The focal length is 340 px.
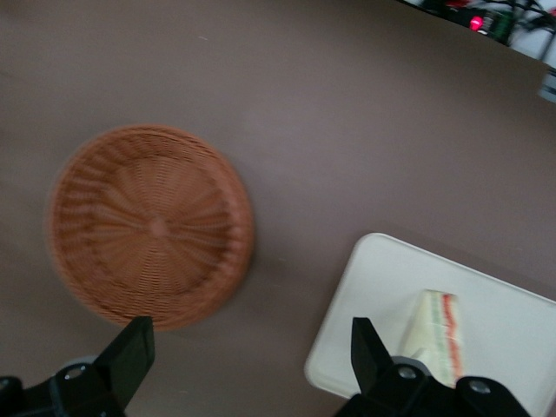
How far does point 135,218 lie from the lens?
515 mm

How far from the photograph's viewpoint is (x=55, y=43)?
20.11 inches

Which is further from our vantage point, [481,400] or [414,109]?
[414,109]

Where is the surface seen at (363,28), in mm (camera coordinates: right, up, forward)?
(124, 275, 498)

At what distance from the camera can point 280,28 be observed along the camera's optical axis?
50.1 centimetres

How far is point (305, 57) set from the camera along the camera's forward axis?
50.3cm

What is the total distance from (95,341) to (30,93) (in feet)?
1.32

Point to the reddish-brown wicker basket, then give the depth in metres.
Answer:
(152, 224), 0.515 metres

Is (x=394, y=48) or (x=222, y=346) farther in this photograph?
(x=222, y=346)

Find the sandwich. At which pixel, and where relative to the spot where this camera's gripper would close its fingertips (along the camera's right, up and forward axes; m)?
(436,337), offset (0.235, -0.125, 0.315)

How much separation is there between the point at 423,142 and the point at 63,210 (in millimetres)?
541

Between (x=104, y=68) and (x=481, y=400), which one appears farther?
(x=104, y=68)

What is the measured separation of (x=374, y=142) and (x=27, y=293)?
601mm

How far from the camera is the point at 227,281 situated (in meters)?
0.48

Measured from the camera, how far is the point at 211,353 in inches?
21.26

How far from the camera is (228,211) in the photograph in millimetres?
502

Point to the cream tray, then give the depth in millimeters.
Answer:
[512, 322], 522 millimeters

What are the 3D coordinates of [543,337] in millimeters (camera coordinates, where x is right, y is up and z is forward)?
(409, -194, 522)

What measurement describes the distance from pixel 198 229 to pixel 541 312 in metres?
0.55

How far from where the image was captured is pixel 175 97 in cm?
51.2
